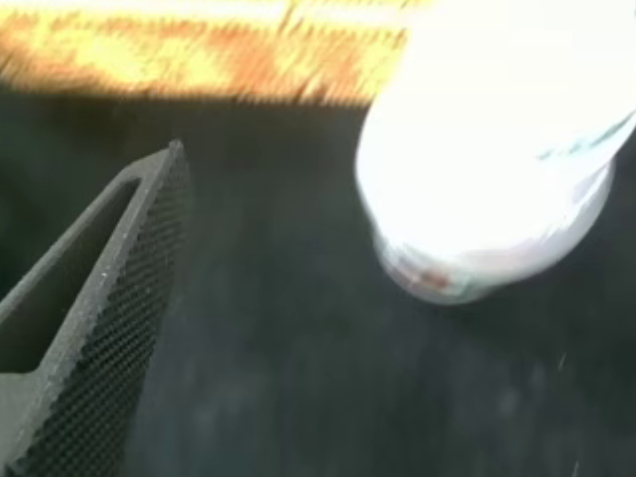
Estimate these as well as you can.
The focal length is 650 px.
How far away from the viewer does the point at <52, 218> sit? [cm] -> 23.7
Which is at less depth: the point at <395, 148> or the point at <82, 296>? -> point at <82, 296>
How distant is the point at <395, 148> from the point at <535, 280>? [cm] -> 11.2
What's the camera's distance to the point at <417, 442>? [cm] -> 20.9
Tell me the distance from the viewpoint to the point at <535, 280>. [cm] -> 20.9
